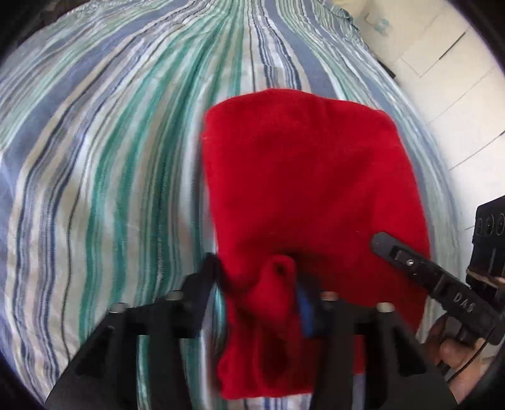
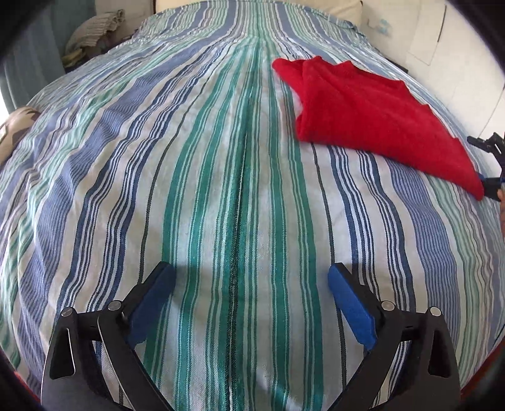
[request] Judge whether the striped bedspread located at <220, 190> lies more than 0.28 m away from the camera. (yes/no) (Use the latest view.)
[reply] no
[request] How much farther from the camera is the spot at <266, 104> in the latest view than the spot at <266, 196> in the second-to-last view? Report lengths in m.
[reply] 0.076 m
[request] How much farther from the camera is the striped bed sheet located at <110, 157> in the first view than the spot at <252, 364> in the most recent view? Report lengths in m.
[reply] 0.033 m
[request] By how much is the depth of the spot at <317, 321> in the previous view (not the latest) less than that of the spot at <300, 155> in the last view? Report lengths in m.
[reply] 0.081 m
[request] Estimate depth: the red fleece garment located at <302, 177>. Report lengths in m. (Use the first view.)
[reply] 0.114 m
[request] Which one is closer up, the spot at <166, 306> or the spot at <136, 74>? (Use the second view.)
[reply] the spot at <166, 306>
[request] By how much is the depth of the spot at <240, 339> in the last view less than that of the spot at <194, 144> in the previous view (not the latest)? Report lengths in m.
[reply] 0.048 m
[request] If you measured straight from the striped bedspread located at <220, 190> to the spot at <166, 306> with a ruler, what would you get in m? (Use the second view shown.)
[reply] 0.077 m
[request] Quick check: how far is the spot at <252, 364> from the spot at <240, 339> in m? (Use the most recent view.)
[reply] 0.015 m
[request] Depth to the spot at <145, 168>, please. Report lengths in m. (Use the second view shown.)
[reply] 0.130 m
